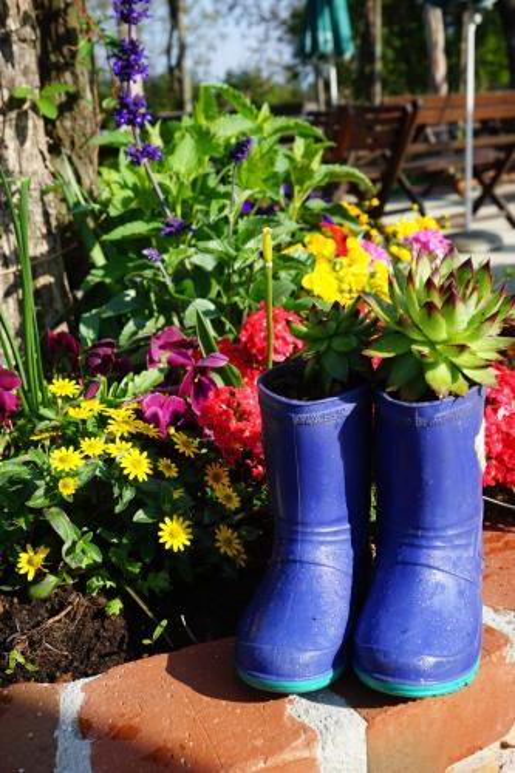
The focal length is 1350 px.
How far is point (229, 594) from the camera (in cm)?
111.8
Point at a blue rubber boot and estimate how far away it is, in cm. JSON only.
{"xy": [308, 538], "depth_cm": 100.2}
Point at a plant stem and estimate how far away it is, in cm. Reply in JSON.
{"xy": [269, 294], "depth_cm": 111.4}
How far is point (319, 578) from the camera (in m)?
0.997
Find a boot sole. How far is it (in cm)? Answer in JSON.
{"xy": [416, 688], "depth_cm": 94.5}
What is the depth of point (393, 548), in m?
1.005
